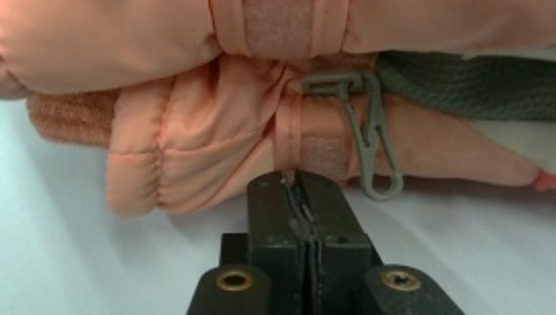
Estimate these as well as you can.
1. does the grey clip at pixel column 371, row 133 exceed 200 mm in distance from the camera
nope
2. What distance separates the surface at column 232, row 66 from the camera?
Somewhere near 11.9 cm.
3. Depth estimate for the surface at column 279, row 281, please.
I'd estimate 7.7 cm.
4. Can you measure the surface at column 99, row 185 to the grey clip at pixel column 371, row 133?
I'd say 9.3 cm.
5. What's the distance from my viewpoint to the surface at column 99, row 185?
About 15.1 cm.
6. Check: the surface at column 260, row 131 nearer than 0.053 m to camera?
nope
